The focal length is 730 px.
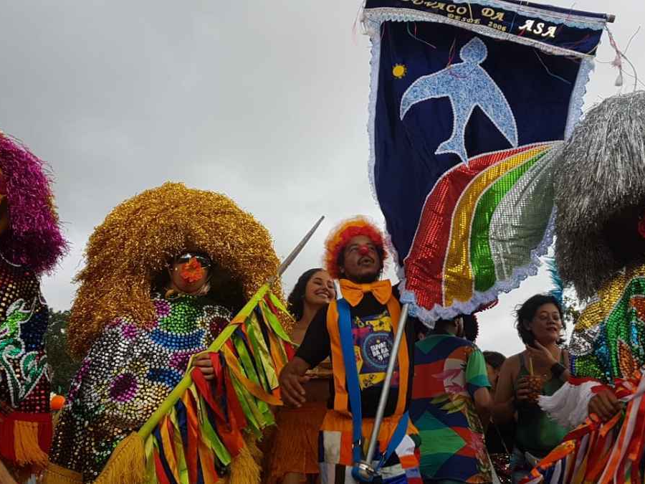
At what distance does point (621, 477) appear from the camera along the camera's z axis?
10.8 ft

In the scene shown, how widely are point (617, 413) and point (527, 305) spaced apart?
1738 millimetres

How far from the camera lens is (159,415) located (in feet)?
12.8

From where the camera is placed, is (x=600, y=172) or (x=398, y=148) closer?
(x=600, y=172)

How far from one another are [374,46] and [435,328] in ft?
5.91

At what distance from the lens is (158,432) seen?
12.7 ft

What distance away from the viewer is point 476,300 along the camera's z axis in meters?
4.25

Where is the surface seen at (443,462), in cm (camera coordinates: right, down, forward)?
(66, 121, 401)

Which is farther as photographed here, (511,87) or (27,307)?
(511,87)

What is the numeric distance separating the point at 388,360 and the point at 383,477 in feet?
1.92

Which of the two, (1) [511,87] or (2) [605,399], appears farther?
(1) [511,87]

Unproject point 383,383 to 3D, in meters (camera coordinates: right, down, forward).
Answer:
(0.31, 0.72, 3.71)

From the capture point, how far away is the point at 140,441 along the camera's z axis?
3.80 metres

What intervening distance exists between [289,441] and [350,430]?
37.8 inches

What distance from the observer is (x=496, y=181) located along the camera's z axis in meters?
4.44

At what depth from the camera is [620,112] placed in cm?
372

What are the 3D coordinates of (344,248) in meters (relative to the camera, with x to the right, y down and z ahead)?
(0.13, 0.04, 4.38)

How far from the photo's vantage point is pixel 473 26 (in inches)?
177

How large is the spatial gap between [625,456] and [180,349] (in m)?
2.54

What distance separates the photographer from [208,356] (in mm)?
4024

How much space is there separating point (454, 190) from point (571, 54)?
1.08 metres
